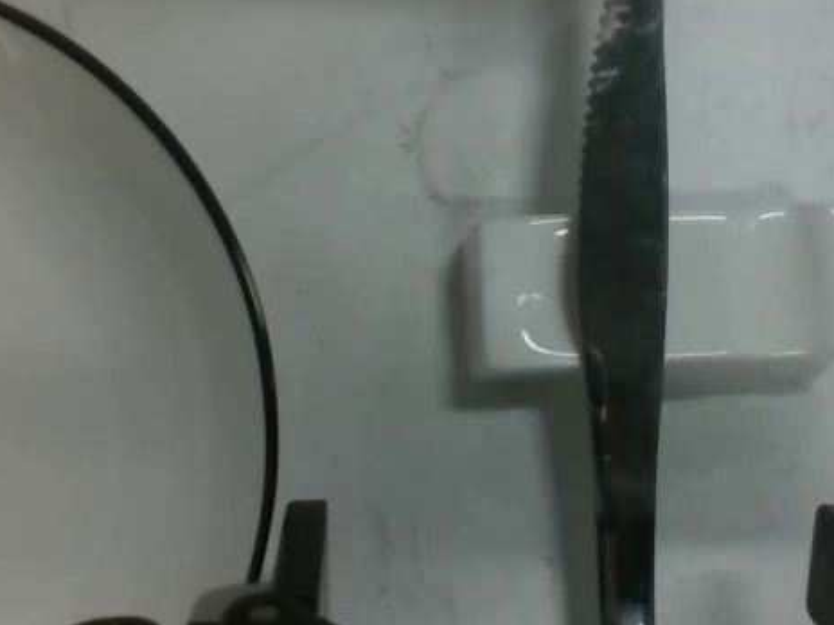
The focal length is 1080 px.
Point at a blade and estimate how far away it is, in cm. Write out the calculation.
Position in the image: (622, 227)
Edge pixels: (578, 305), (664, 307)
Span in the image = √((664 − 578)² + (307 − 305)²) = 86 px
True span ≈ 1.7 cm
Distance = focal length × true span / span in the image = 1080 × 1.7 / 86 = 21.3 cm
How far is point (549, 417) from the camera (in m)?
0.232
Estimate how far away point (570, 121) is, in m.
0.243
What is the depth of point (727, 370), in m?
0.225
